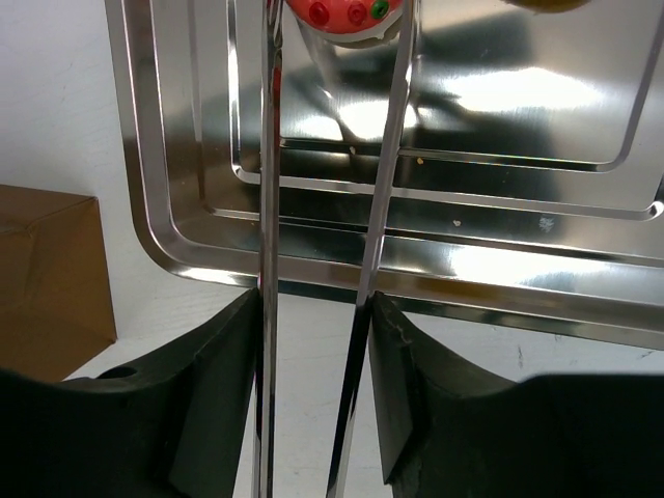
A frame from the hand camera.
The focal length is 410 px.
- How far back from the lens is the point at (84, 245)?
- 259 mm
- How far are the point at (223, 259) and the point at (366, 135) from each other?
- 116 mm
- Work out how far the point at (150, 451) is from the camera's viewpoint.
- 61 mm
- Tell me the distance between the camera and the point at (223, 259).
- 255 mm
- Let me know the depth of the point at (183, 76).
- 222 mm
